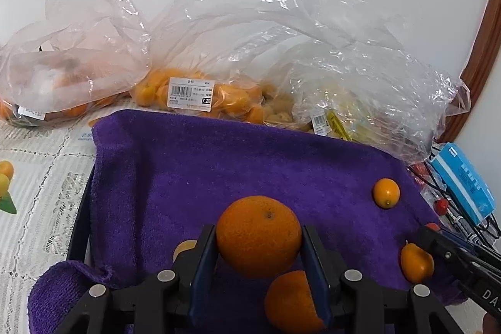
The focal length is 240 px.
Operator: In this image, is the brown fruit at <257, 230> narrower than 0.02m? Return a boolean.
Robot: False
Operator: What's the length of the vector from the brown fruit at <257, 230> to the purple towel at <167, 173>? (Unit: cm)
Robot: 12.1cm
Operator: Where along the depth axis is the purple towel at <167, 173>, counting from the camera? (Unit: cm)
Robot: 19.1cm
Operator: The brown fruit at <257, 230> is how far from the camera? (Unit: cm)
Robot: 10.0cm
